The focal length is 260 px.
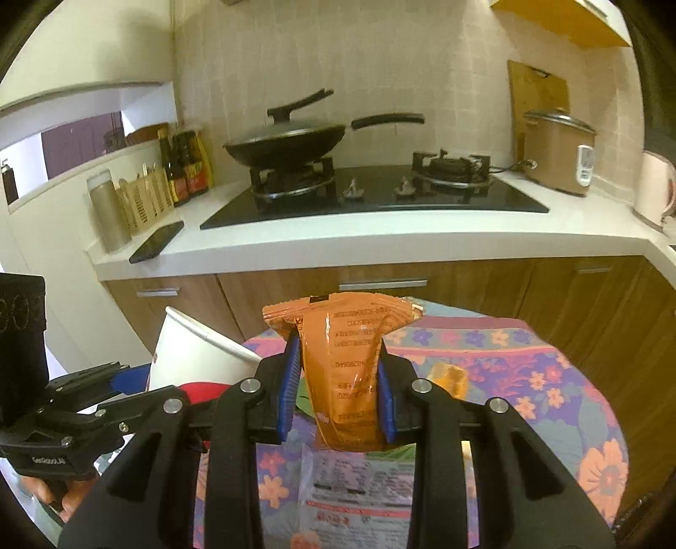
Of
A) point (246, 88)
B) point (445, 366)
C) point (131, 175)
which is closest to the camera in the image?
point (445, 366)

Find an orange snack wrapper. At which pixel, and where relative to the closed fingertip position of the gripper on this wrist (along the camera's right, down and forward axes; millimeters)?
(342, 371), offset (1, 0, -35)

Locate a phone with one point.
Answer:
(156, 240)

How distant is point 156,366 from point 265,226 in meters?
0.350

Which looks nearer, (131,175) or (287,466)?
(287,466)

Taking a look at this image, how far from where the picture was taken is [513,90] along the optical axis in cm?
59.9

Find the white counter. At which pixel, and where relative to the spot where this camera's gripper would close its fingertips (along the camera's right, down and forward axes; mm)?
(380, 245), offset (61, -79, 244)

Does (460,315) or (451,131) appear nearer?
(460,315)

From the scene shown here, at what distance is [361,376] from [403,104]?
2.978ft

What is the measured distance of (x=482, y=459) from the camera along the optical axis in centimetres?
5.6

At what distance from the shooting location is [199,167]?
77.0cm

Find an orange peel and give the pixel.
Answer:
(450,378)

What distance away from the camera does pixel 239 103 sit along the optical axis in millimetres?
738

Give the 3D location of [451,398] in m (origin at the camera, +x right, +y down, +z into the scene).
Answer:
(0.036, 0.040, 0.071)

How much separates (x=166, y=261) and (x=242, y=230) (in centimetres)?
16.7

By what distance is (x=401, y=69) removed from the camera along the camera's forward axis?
2.140 ft

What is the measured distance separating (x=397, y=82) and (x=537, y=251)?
704mm

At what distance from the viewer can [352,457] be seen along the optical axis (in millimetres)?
168

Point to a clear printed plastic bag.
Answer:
(355, 485)

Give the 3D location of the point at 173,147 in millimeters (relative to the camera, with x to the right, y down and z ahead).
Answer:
(-553, -429, 670)

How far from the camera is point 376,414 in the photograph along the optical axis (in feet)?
0.282

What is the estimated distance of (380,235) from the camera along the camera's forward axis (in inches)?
14.39

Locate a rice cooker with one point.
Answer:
(557,152)
